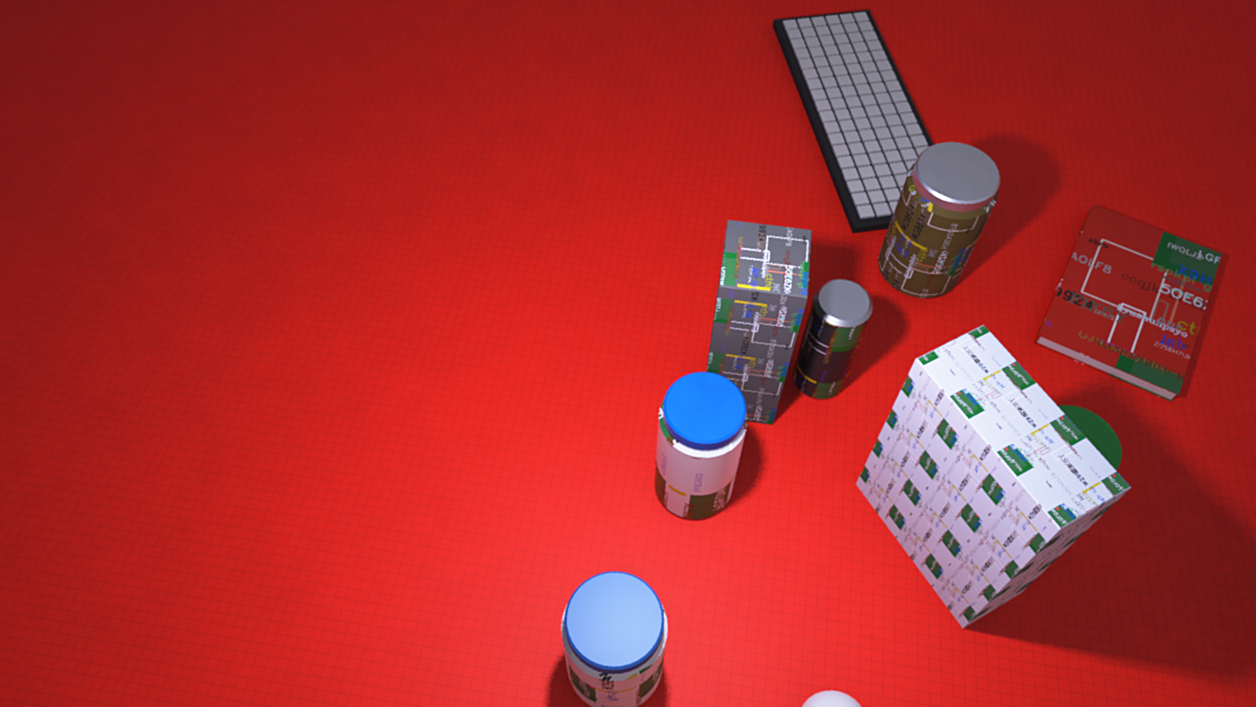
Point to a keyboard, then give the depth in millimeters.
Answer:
(855,110), 1159 millimeters

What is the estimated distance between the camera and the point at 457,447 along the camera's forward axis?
927 mm

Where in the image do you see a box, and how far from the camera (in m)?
[983,475], 0.707 m

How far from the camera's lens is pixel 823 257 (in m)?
1.058

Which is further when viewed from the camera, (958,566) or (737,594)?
(737,594)

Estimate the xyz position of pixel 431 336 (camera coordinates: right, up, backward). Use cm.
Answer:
(-20.3, 1.7, -99.6)

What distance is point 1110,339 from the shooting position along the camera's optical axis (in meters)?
0.983

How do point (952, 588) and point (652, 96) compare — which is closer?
point (952, 588)

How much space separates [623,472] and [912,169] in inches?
16.15

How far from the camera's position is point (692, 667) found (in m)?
0.815

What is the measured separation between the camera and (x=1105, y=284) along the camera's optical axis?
1021 millimetres

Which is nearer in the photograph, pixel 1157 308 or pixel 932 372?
pixel 932 372

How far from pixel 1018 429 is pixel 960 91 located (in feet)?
2.143

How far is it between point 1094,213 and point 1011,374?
0.463 meters

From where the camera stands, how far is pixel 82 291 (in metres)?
1.024

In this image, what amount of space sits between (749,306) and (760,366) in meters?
0.089

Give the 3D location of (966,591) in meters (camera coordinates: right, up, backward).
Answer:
(0.282, -0.198, -0.801)

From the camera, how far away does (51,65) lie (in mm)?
1216

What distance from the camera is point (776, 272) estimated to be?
77.9cm
